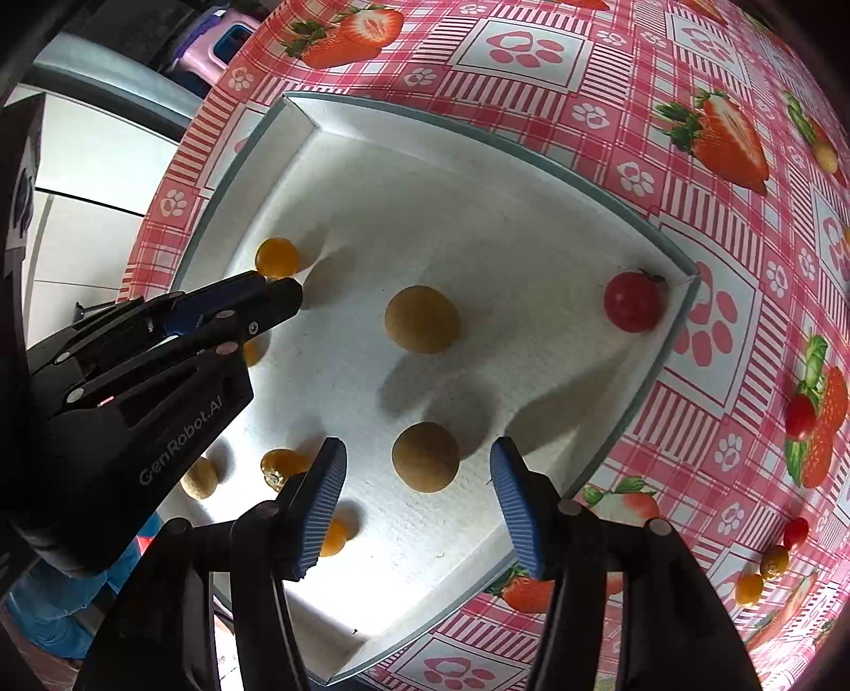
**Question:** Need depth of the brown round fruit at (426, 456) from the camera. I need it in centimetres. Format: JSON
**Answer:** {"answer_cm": 11.3}

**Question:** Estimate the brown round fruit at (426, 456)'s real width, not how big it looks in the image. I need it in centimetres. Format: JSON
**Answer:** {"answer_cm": 2.6}

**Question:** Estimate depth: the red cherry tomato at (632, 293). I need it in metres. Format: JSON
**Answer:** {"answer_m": 0.096}

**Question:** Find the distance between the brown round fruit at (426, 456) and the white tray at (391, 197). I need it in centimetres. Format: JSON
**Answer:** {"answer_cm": 11.4}

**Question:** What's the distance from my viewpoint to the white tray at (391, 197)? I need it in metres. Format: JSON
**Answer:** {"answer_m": 0.138}

